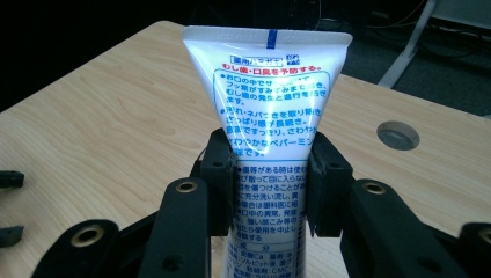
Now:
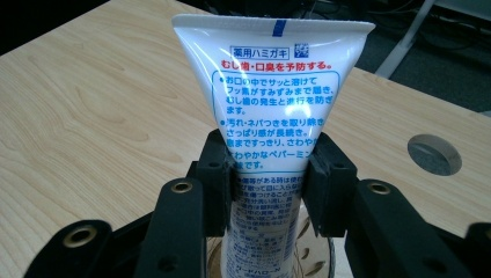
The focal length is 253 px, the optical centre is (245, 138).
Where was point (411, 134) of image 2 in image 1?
[381, 122]
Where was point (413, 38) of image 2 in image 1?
[415, 49]
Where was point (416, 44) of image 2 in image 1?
[418, 54]
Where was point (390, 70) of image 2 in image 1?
[393, 79]
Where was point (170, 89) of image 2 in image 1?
[190, 96]
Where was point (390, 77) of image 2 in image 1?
[394, 86]
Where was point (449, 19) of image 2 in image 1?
[450, 29]
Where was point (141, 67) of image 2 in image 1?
[167, 81]
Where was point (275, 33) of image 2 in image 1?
moved
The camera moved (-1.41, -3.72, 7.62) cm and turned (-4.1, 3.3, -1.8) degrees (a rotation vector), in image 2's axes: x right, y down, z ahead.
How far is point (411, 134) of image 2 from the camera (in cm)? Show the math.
In image 1: (381, 122)
Lens distortion: small
Corrected for the turn = (381, 122) rotated by (4.1, -3.3, 1.8) degrees = (364, 108)
Parallax in x = 364 - 411 = -47 px
Pixels from centre = 364 - 245 = 119 px
Depth = (focal length × move right - pixels from centre × move ahead) / parallax = (253 × (-1.41) - 119 × 7.62) / (-47) = (-356.73 - 906.78) / (-47) = -1263.51 / (-47) = 26.9 cm
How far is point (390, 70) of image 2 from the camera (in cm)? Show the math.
In image 1: (393, 79)
Lens distortion: small
Corrected for the turn = (393, 79) rotated by (4.1, -3.3, 1.8) degrees = (379, 66)
Parallax in x = 379 - 390 = -11 px
Pixels from centre = 379 - 245 = 134 px
Depth = (focal length × move right - pixels from centre × move ahead) / parallax = (253 × (-1.41) - 134 × 7.62) / (-11) = (-356.73 - 1021.08) / (-11) = -1377.81 / (-11) = 125.3 cm
